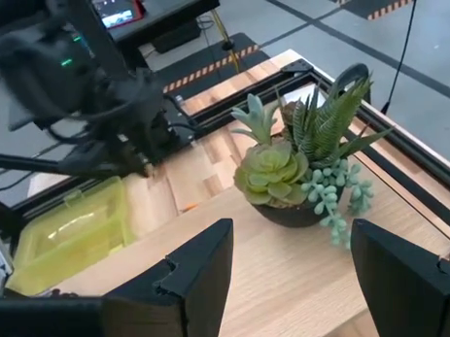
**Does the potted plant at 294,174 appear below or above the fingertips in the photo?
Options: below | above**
above

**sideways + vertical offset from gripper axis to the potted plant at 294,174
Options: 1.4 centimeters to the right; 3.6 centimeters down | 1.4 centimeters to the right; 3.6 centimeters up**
1.4 centimeters to the right; 3.6 centimeters down

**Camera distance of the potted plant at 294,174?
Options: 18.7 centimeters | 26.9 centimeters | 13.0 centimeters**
26.9 centimeters

